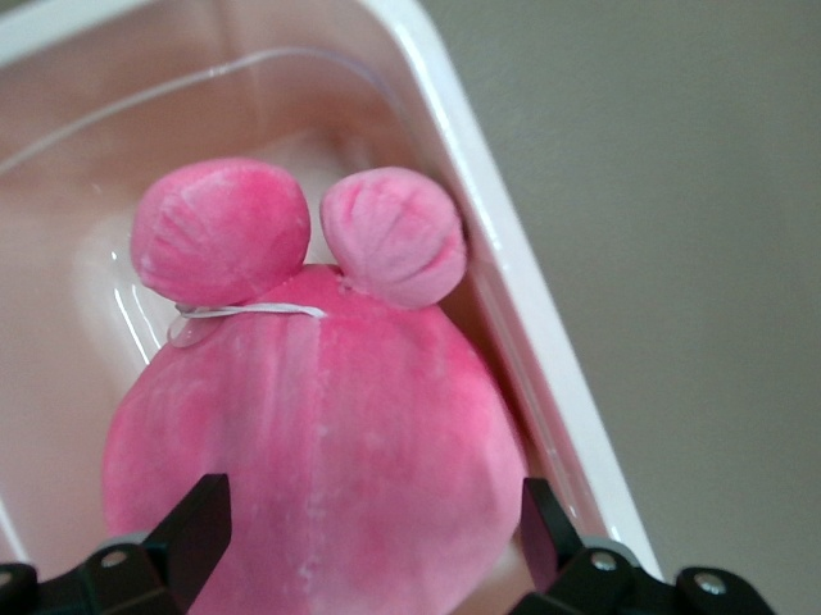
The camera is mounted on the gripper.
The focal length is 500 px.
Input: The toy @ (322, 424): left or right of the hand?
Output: left
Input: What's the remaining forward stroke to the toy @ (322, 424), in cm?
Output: about 1.2 centimetres
